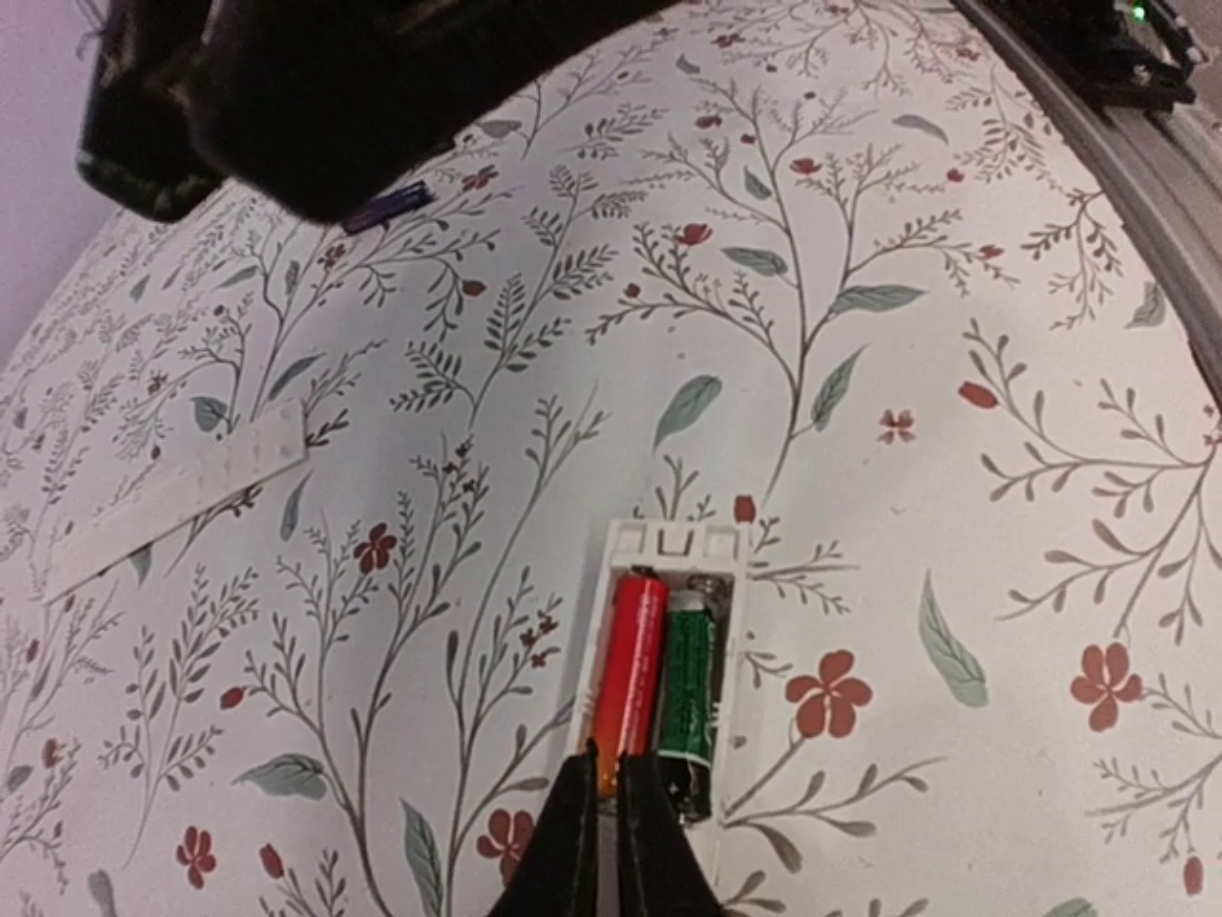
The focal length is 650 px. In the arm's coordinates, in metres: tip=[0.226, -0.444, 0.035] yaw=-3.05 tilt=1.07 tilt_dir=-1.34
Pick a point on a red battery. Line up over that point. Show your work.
Red battery: pixel (627, 669)
Going straight down, the gripper lands at: (647, 794)
Gap right in the picture ≈ 0.001 m
Gap up in the picture ≈ 0.021 m
Picture right, in the arm's axes = (cos(yaw), sin(yaw)) = (cos(-3.05), sin(-3.05)) = (-0.996, -0.091)
Picture up, in the arm's axes = (-sin(yaw), cos(yaw)) = (0.091, -0.996)
Move = gap right × picture right + gap up × picture up = 0.001 × (-0.996, -0.091) + 0.021 × (0.091, -0.996) = (0.001, -0.021) m
New position = tip + move = (0.226, -0.444) + (0.001, -0.021) = (0.227, -0.465) m
Distance to move = √(0.001² + (-0.021)²) = 0.021 m
Lined up to begin with (within 0.02 m)? 0.021 ≥ 0.02, so no
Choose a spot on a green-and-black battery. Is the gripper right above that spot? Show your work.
Green-and-black battery: pixel (688, 686)
Going straight down, the gripper lands at: (647, 794)
Gap right in the picture ≈ 0.013 m
Gap up in the picture ≈ 0.017 m
Picture right, in the arm's axes = (cos(yaw), sin(yaw)) = (cos(-3.05), sin(-3.05)) = (-0.996, -0.091)
Picture up, in the arm's axes = (-sin(yaw), cos(yaw)) = (0.091, -0.996)
Move = gap right × picture right + gap up × picture up = 0.013 × (-0.996, -0.091) + 0.017 × (0.091, -0.996) = (-0.011, -0.018) m
New position = tip + move = (0.226, -0.444) + (-0.011, -0.018) = (0.215, -0.462) m
Distance to move = √((-0.011)² + (-0.018)²) = 0.021 m
Lined up (within 0.02 m)? 0.021 ≥ 0.02, so no
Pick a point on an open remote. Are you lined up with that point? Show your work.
Open remote: pixel (673, 543)
Going straight down, the gripper lands at: (647, 794)
Gap right in the picture ≈ 0.010 m
Gap up in the picture ≈ 0.046 m
Picture right, in the arm's axes = (cos(yaw), sin(yaw)) = (cos(-3.05), sin(-3.05)) = (-0.996, -0.091)
Picture up, in the arm's axes = (-sin(yaw), cos(yaw)) = (0.091, -0.996)
Move = gap right × picture right + gap up × picture up = 0.010 × (-0.996, -0.091) + 0.046 × (0.091, -0.996) = (-0.006, -0.047) m
New position = tip + move = (0.226, -0.444) + (-0.006, -0.047) = (0.220, -0.491) m
Distance to move = √((-0.006)² + (-0.047)²) = 0.047 m
Lined up (within 0.02 m)? 0.047 ≥ 0.02, so no
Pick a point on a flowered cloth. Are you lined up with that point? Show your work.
Flowered cloth: pixel (955, 287)
Going straight down, the gripper lands at: (647, 794)
Gap right in the picture ≈ 0.099 m
Gap up in the picture ≈ 0.128 m
Picture right, in the arm's axes = (cos(yaw), sin(yaw)) = (cos(-3.05), sin(-3.05)) = (-0.996, -0.091)
Picture up, in the arm's axes = (-sin(yaw), cos(yaw)) = (0.091, -0.996)
Move = gap right × picture right + gap up × picture up = 0.099 × (-0.996, -0.091) + 0.128 × (0.091, -0.996) = (-0.087, -0.136) m
New position = tip + move = (0.226, -0.444) + (-0.087, -0.136) = (0.139, -0.580) m
Distance to move = √((-0.087)² + (-0.136)²) = 0.161 m
Lined up (within 0.02 m)? 0.161 ≥ 0.02, so no
